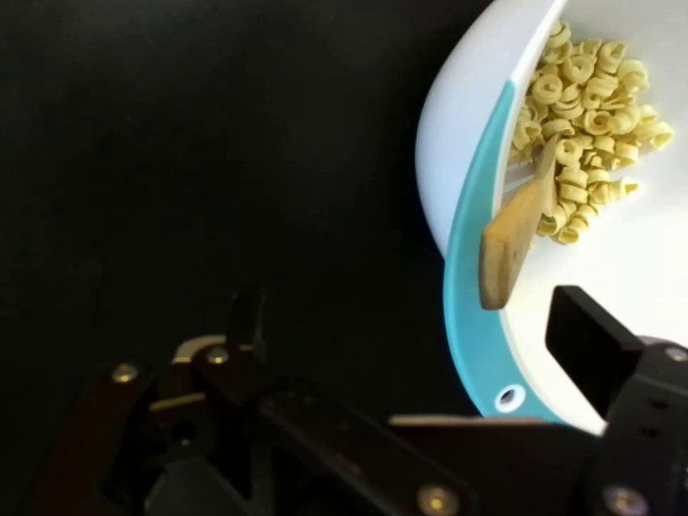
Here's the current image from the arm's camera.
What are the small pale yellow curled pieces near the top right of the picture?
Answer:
They look like pieces of dry, curly pasta.
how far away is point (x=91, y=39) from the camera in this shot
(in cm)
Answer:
Roughly 26.5 cm
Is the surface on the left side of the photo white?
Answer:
No, the surface on the left is black.
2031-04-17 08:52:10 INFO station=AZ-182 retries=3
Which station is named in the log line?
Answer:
AZ-182
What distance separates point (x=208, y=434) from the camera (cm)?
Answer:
Roughly 11.5 cm
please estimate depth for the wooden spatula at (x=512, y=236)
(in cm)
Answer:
Roughly 17.2 cm
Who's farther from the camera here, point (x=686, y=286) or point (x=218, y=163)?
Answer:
Point (x=686, y=286)
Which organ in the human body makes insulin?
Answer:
The pancreas
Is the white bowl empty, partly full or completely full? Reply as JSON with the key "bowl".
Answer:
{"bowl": "partly full"}
